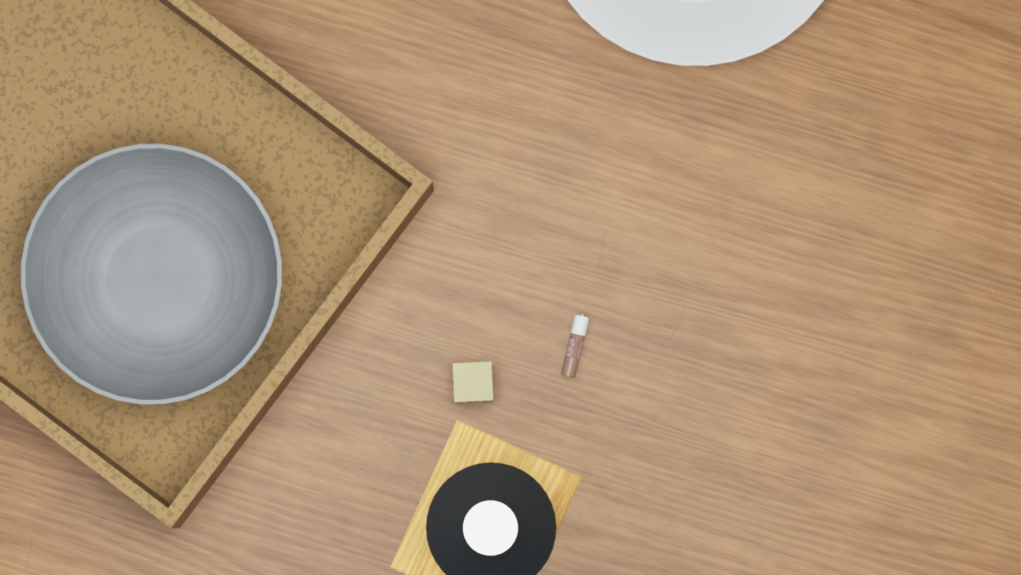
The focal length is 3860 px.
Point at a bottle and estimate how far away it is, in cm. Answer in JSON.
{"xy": [491, 522], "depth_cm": 212.8}
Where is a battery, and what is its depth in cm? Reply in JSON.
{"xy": [575, 346], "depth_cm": 273.0}
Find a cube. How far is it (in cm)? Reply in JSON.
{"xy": [472, 382], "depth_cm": 271.2}
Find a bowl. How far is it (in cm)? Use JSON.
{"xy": [151, 274], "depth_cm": 273.6}
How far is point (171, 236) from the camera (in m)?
2.738
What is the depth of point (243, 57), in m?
2.679
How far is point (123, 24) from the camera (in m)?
2.751
